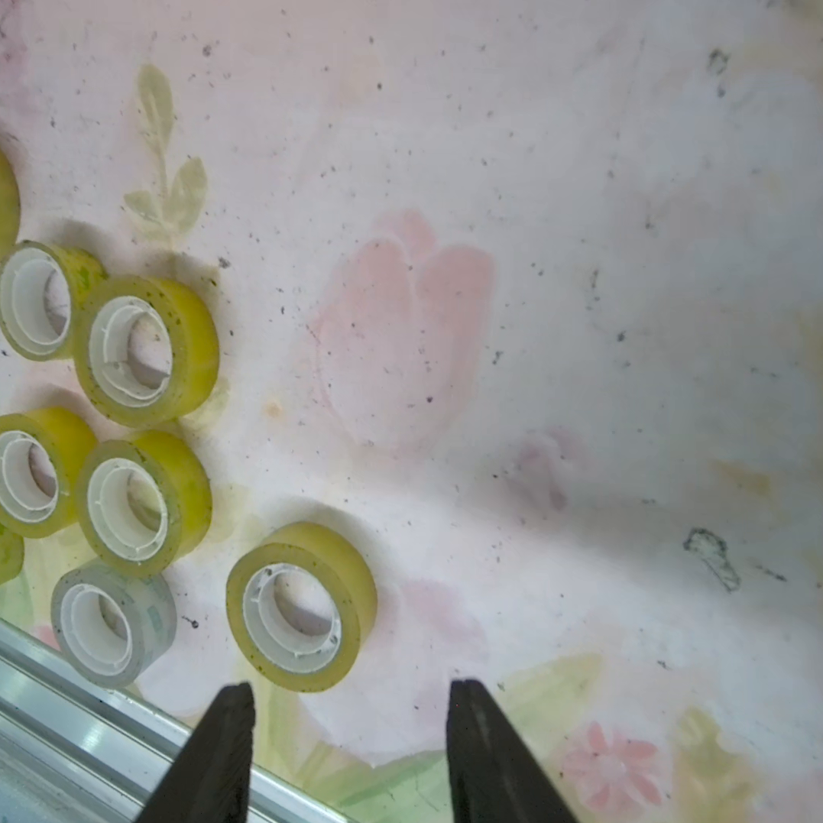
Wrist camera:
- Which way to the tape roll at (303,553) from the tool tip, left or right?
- left
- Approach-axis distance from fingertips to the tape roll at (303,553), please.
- 2.5 in
